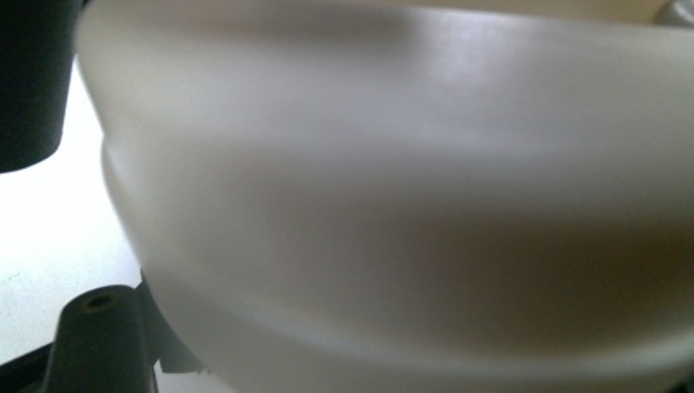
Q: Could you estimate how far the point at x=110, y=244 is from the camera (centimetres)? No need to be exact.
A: approx. 17 centimetres
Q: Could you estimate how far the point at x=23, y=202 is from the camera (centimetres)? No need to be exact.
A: approx. 19 centimetres
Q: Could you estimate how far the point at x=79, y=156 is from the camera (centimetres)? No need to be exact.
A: approx. 22 centimetres
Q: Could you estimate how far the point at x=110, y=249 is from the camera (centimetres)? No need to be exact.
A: approx. 16 centimetres
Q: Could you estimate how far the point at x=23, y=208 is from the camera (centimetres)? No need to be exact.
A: approx. 18 centimetres
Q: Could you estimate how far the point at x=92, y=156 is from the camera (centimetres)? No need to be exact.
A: approx. 22 centimetres
